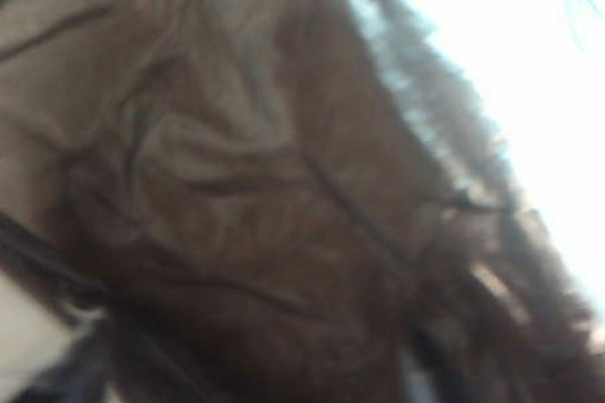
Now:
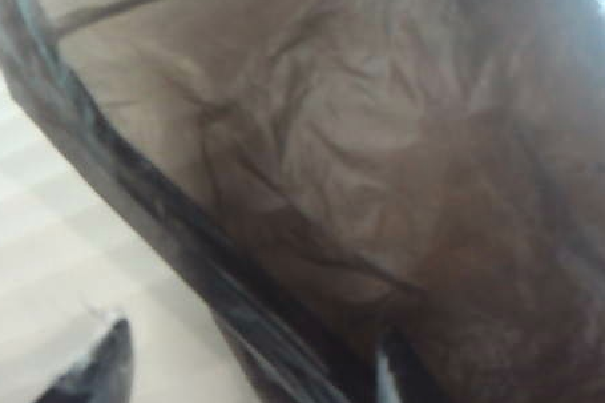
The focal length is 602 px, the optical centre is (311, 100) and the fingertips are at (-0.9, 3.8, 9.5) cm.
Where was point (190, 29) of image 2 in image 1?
[42, 85]
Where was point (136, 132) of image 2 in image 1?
[0, 183]
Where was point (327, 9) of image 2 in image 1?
[168, 56]
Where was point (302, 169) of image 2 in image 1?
[150, 202]
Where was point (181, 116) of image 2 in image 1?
[43, 164]
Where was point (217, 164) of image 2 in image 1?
[77, 205]
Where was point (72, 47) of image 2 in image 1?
out of view
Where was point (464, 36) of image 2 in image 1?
[277, 76]
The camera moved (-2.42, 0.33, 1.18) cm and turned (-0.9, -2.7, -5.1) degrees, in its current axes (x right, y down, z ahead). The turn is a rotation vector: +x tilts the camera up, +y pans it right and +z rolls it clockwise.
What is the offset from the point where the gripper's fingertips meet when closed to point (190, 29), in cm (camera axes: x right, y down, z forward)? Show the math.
Same point in image 1: (42, 85)
Lens distortion: small
With the camera's turn undone = (42, 85) rotated by (0.9, 2.7, 5.1) degrees = (78, 54)
Shift in x = 78 - 190 = -112 px
Pixels from centre = 78 - 311 = -233 px
Depth = (focal length * move right - pixels from centre * move ahead) / shift = (602 * (-2.42) - (-233) * 1.18) / (-112) = (-1456.84 - (-274.94)) / (-112) = -1181.9 / (-112) = 10.6 cm
Right of the camera = (x - centre x) * depth / focal length = (190 - 311) * 10.6 / 602 = -2.1 cm
Down from the camera = (y - centre y) * depth / focal length = (29 - 100) * 10.6 / 602 = -1.3 cm
Offset = (right, down, depth) - fingertips = (-2.1, -1.3, 10.6) - (-0.9, 3.8, 9.5) = (-1.2, -5.1, 1.1) cm
Is that point where the fingertips would close? no
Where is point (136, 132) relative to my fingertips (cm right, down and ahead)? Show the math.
Same point in image 1: (0, 183)
Lens distortion: small
With the camera's turn undone = (0, 183) rotated by (0.9, 2.7, 5.1) degrees = (30, 146)
Shift in x = 30 - 136 = -106 px
Pixels from centre = 30 - 311 = -281 px
Depth = (focal length * move right - pixels from centre * move ahead) / shift = (602 * (-2.42) - (-281) * 1.18) / (-106) = (-1456.84 - (-331.58)) / (-106) = -1125.26 / (-106) = 10.6 cm
Right of the camera = (x - centre x) * depth / focal length = (136 - 311) * 10.6 / 602 = -3.1 cm
Down from the camera = (y - centre y) * depth / focal length = (132 - 100) * 10.6 / 602 = 0.6 cm
Offset = (right, down, depth) - fingertips = (-3.1, 0.6, 10.6) - (-0.9, 3.8, 9.5) = (-2.2, -3.2, 1.1) cm
Is that point where the fingertips would close? no
